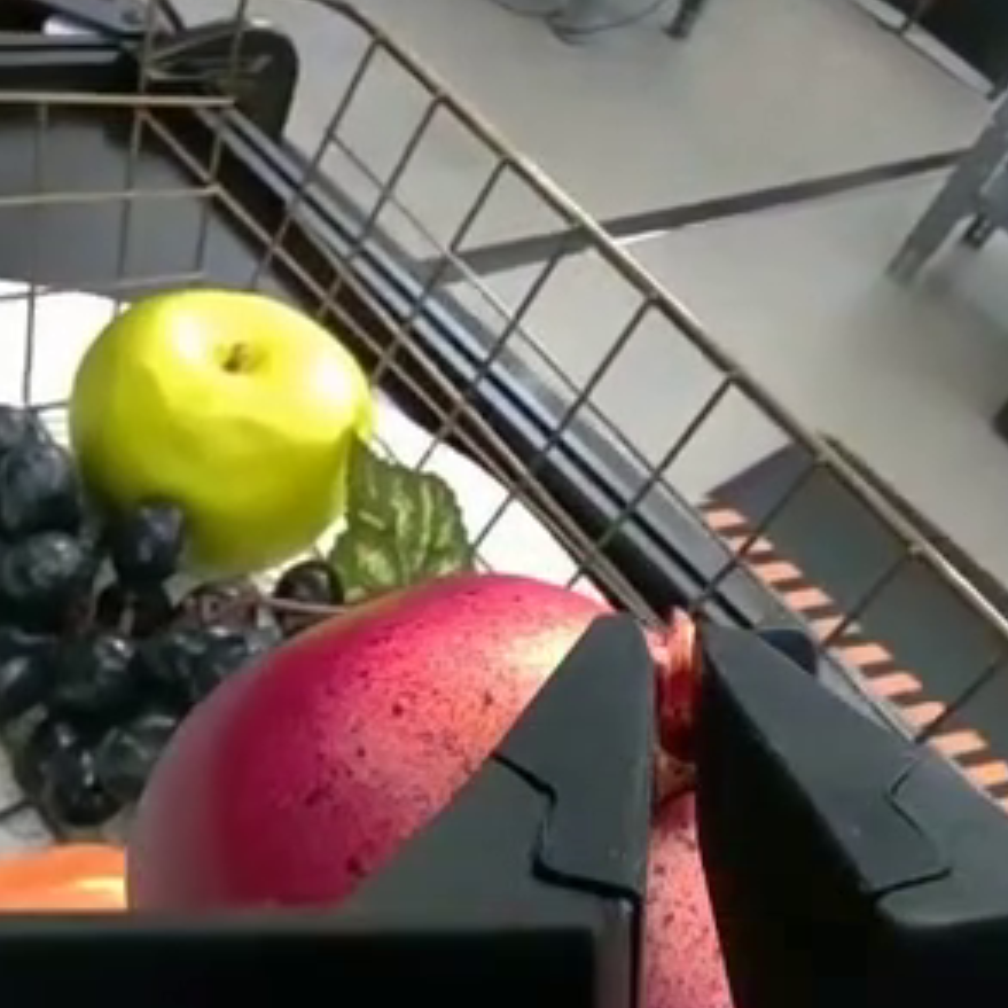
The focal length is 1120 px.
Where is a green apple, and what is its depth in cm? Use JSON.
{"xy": [221, 390], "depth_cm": 25.9}
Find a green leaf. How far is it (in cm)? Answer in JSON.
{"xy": [404, 541], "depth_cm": 25.8}
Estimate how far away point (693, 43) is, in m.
3.351
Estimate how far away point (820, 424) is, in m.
2.145
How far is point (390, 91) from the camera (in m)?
2.345
